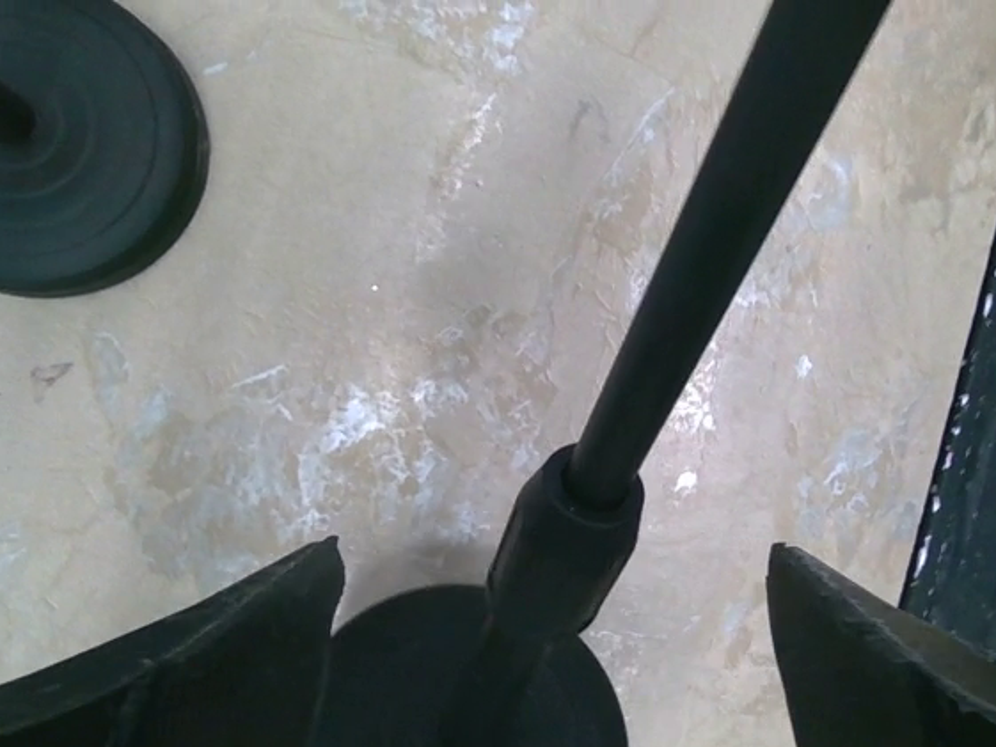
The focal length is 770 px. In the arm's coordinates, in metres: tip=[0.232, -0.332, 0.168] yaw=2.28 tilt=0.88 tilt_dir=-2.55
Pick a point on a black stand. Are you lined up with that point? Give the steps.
Black stand: pixel (20, 123)
Spot straight below the gripper: (553, 557)
Gap right in the picture: about -0.164 m
Gap up in the picture: about 0.126 m
Picture right, in the arm's axes = (cos(yaw), sin(yaw)) = (cos(2.28), sin(2.28)) = (-0.651, 0.759)
Picture up, in the arm's axes = (-sin(yaw), cos(yaw)) = (-0.759, -0.651)
Move = gap right * picture right + gap up * picture up = -0.164 * (-0.651, 0.759) + 0.126 * (-0.759, -0.651) = (0.011, -0.207) m
Goal = tip + move = (0.232, -0.332) + (0.011, -0.207) = (0.243, -0.539) m
Distance to move = sqrt(0.011^2 + (-0.207)^2) = 0.207 m
Lined up (within 0.02 m)? 0.207 >= 0.02, so no
